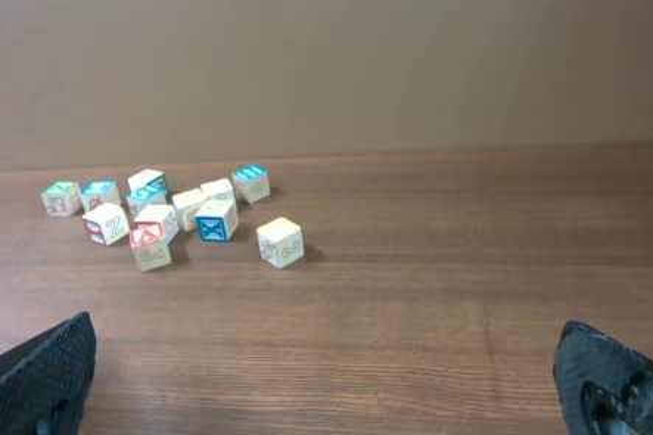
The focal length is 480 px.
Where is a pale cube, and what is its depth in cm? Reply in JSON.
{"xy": [187, 201], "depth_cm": 48.6}
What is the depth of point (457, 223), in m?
0.459
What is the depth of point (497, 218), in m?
0.458
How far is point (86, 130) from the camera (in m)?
0.661
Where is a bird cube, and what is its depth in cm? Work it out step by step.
Pixel: (217, 216)
Endpoints: (216, 199), (216, 241)
Size in the image = 241 - 199 = 42 px
True size ≈ 4.0 cm
Depth = focal length · true size / size in the image = 480 · 4.0 / 42 = 45.7 cm
